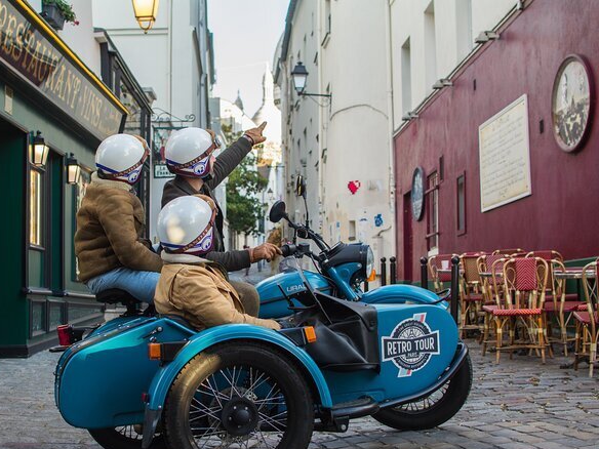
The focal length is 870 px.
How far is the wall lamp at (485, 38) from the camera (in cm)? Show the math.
Endpoints: (474, 41), (498, 34)
Physical span ≈ 36.8 cm
Span in the image = √((498 - 474)² + (41 - 34)²) = 25 px
Distance from the camera = focal length · physical span / span in the image = 870 · 36.8 / 25 = 1280.6 cm
